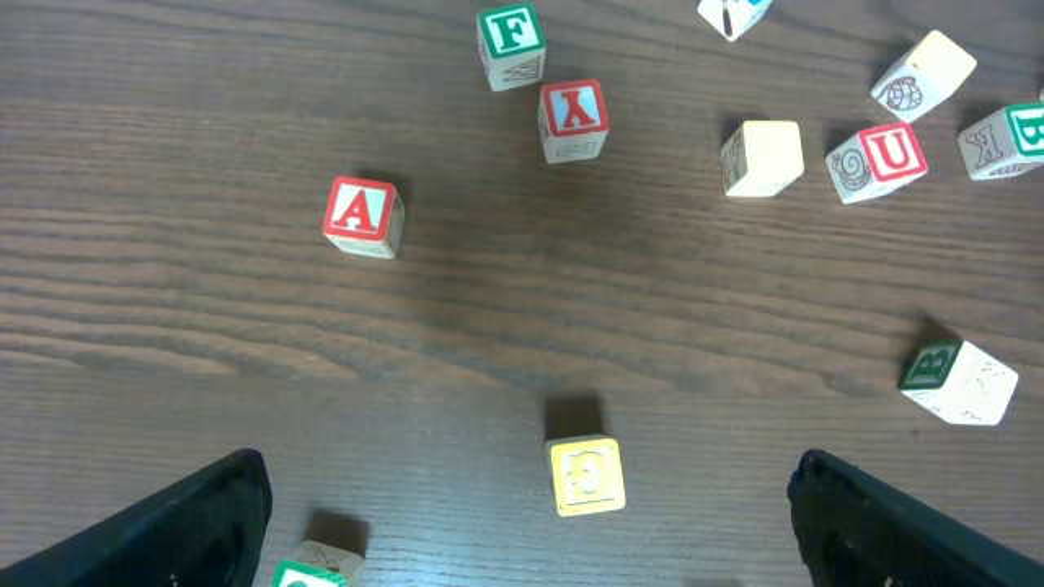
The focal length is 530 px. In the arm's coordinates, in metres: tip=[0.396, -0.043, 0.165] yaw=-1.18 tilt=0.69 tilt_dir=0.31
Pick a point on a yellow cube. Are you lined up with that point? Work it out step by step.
Yellow cube: at (581, 457)
Going straight down, the gripper lands at: (499, 442)
Error right in the image ≈ 0.036 m
Error up in the image ≈ -0.005 m
Image right, in the arm's axes = (cos(yaw), sin(yaw)) = (cos(-1.18), sin(-1.18)) = (0.381, -0.925)
Image up, in the arm's axes = (-sin(yaw), cos(yaw)) = (0.925, 0.381)
Move = error right × image right + error up × image up = 0.036 × (0.381, -0.925) + (-0.005) × (0.925, 0.381) = (0.009, -0.035) m
Target = tip + move = (0.396, -0.043) + (0.009, -0.035) = (0.405, -0.078) m
Distance to move = √(0.009² + (-0.035)²) = 0.036 m
Lined up (within 0.02 m)? 0.036 ≥ 0.02, so no
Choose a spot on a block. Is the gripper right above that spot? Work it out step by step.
Block: at (958, 382)
Going straight down, the gripper lands at: (499, 442)
Error right in the image ≈ 0.216 m
Error up in the image ≈ 0.030 m
Image right, in the arm's axes = (cos(yaw), sin(yaw)) = (cos(-1.18), sin(-1.18)) = (0.381, -0.925)
Image up, in the arm's axes = (-sin(yaw), cos(yaw)) = (0.925, 0.381)
Move = error right × image right + error up × image up = 0.216 × (0.381, -0.925) + 0.030 × (0.925, 0.381) = (0.110, -0.188) m
Target = tip + move = (0.396, -0.043) + (0.110, -0.188) = (0.506, -0.231) m
Distance to move = √(0.110² + (-0.188)²) = 0.218 m
Lined up (within 0.02 m)? 0.218 ≥ 0.02, so no
